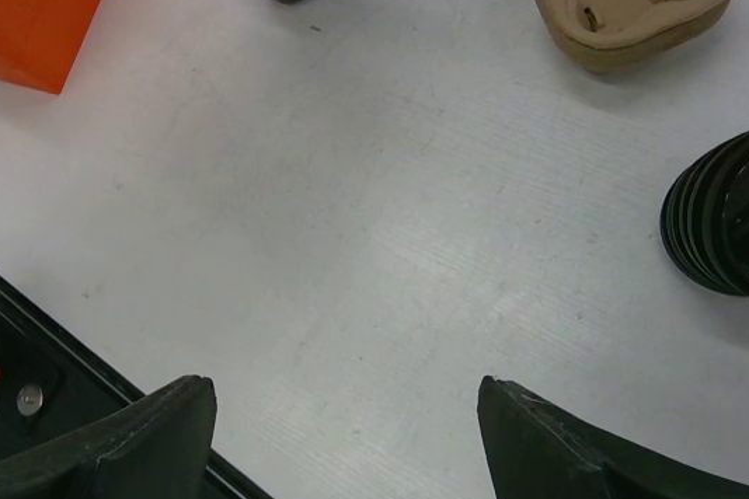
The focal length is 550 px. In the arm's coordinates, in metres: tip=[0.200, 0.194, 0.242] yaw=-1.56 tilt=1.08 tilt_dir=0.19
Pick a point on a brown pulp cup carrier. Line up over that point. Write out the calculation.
Brown pulp cup carrier: at (613, 11)
Where the gripper would land: (459, 383)
Gap right in the image ≈ 0.116 m
Gap up in the image ≈ 0.247 m
Image right, in the arm's axes = (cos(yaw), sin(yaw)) = (cos(-1.56), sin(-1.56)) = (0.011, -1.000)
Image up, in the arm's axes = (-sin(yaw), cos(yaw)) = (1.000, 0.011)
Move = gap right × image right + gap up × image up = 0.116 × (0.011, -1.000) + 0.247 × (1.000, 0.011) = (0.248, -0.113) m
Target = tip + move = (0.200, 0.194) + (0.248, -0.113) = (0.448, 0.081) m
Length of the move = √(0.248² + (-0.113)²) = 0.273 m
Already lined up (within 0.02 m)? 0.273 ≥ 0.02, so no
